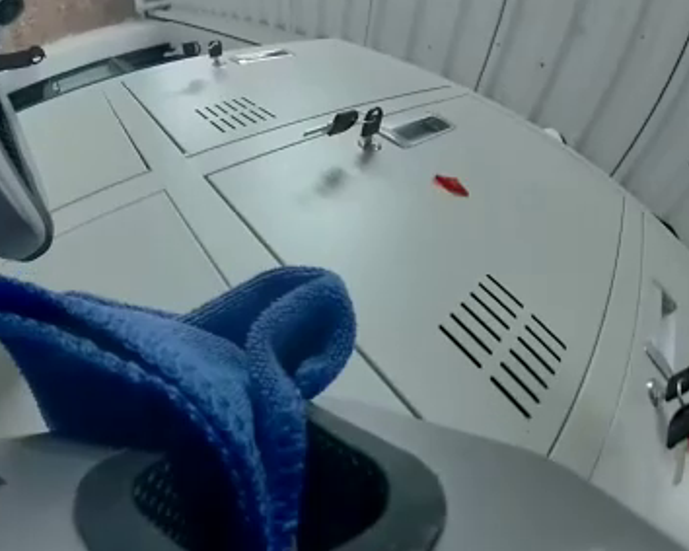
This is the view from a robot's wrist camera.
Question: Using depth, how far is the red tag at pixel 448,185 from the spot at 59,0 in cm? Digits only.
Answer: 472.0

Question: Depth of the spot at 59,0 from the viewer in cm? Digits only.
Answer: 149.4

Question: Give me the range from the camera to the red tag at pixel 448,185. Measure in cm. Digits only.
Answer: 23.5

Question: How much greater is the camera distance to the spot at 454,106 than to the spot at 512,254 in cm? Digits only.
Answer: 15.1

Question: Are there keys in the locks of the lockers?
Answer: Yes, there are.

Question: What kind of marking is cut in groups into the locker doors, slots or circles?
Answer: Slots

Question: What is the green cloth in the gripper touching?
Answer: The cloth is blue, not green.

